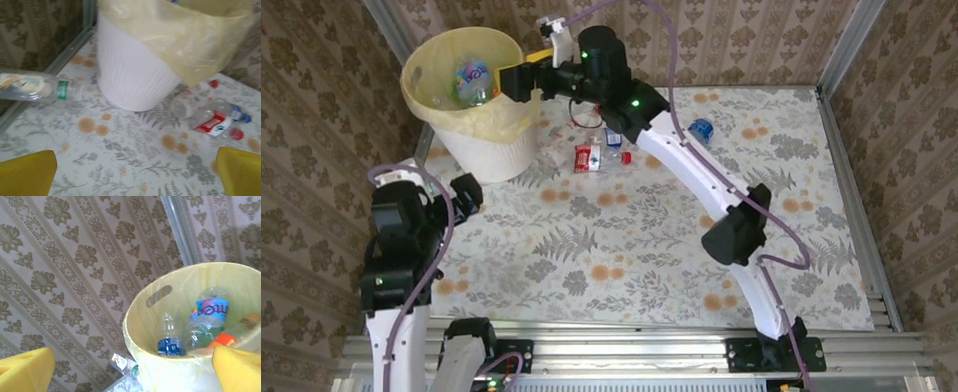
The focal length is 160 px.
### How far ahead of the fingertips is the blue-labelled bottle at column 171, row 345, measured along the gripper's pointing direction? Reply in plain English.
Looks like 19.9cm.

### How far ahead of the fingertips is the bin at column 163, row 302, measured along the gripper's pointing direction? Reply in plain English.
Looks like 31.6cm.

### Does the blue-labelled bottle at column 171, row 345 lie left or right of the jaws? Reply in plain English.
Should be right.

### What's the lateral misalignment of the bin at column 163, row 302 relative to the jaws? Reply in plain English.
I'd say 8.8cm to the right.

